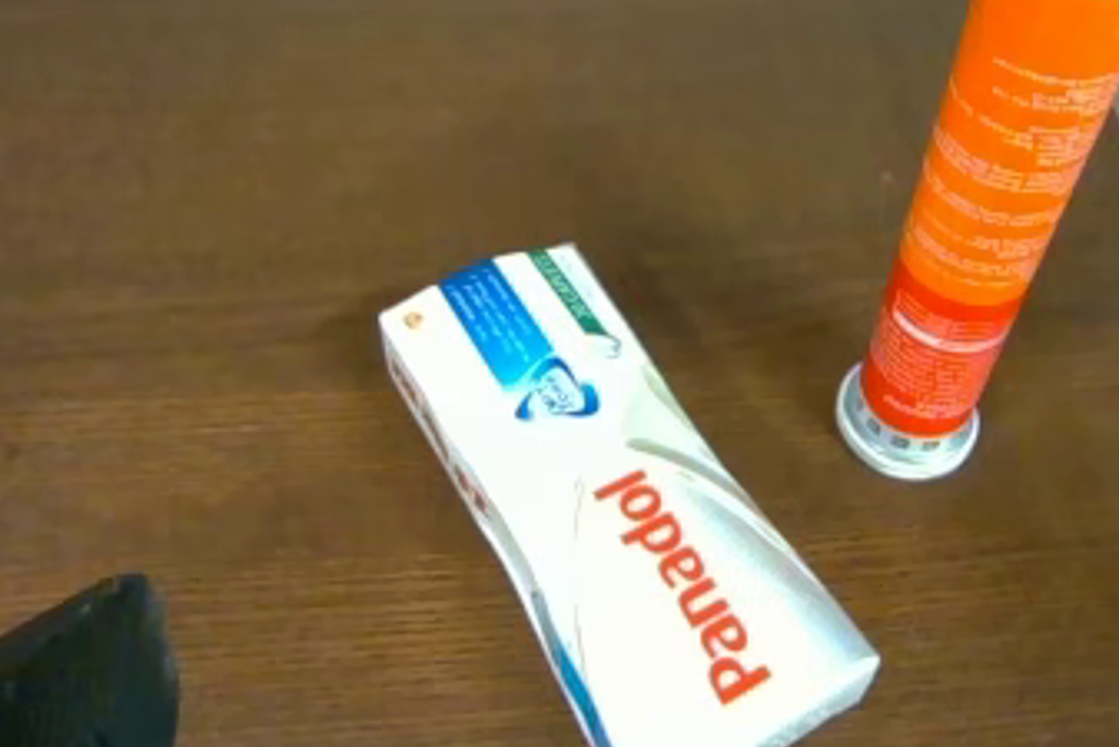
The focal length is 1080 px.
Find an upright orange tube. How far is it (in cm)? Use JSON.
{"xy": [1007, 174], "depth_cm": 18.5}
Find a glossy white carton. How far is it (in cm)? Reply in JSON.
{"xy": [625, 542], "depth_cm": 20.7}
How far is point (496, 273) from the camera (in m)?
0.251
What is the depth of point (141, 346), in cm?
26.7
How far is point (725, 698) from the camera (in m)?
0.191
